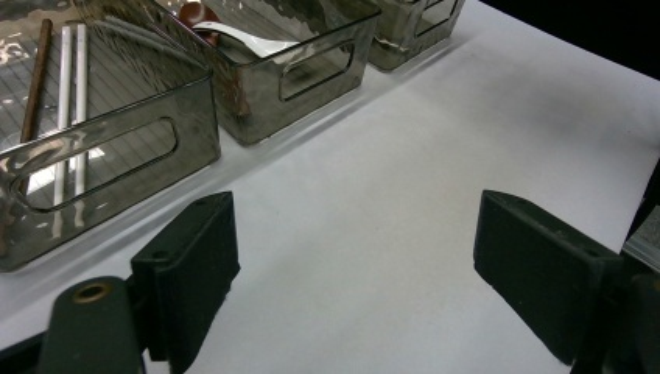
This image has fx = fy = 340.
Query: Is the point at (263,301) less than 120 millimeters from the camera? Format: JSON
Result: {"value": false}
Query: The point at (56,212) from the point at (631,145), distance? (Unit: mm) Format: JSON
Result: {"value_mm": 499}
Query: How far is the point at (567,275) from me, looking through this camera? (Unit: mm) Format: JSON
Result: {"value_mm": 69}
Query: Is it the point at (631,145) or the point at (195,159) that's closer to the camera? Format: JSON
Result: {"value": "point at (195,159)"}
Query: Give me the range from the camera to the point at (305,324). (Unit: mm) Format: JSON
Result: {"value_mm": 198}
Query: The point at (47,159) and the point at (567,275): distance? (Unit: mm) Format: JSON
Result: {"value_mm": 213}
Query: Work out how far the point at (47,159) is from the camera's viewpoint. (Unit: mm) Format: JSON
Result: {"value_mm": 164}
